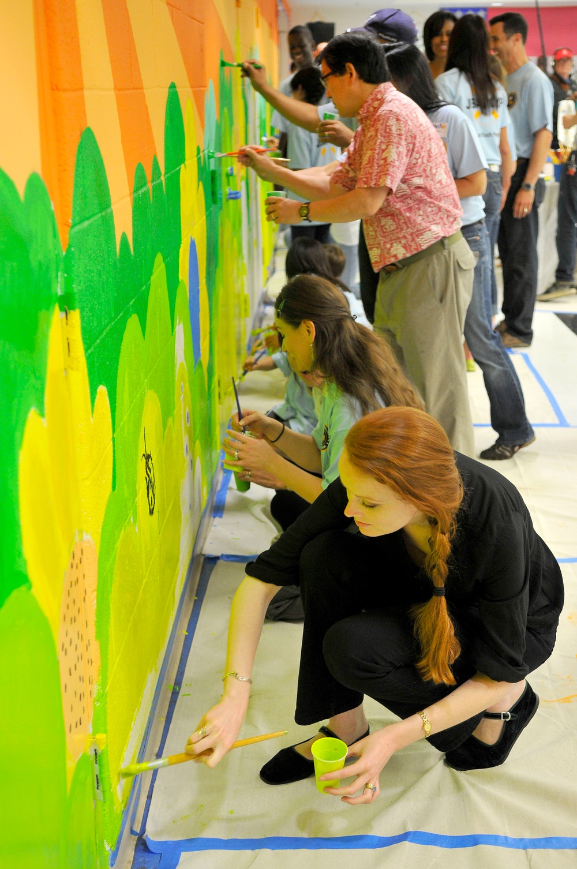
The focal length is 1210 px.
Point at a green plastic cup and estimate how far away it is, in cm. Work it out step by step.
Location: (328, 759)
Edges: (322, 793), (331, 737)
Apparent span = √((331 − 322)² + (793 − 737)²) = 57 px
True span ≈ 8.8 cm
Depth = focal length × true span / apparent span = 1210 × 8.8 / 57 = 186.8 cm
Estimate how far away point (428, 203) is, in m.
2.685
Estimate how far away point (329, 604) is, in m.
2.031
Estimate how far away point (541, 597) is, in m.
1.997
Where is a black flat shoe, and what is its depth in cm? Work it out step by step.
Location: (293, 763)
Edges: (262, 779), (369, 727)
Apparent span = √((369 − 262)² + (779 − 727)²) = 119 px
True span ≈ 20.5 cm
Depth = focal length × true span / apparent span = 1210 × 20.5 / 119 = 208.4 cm
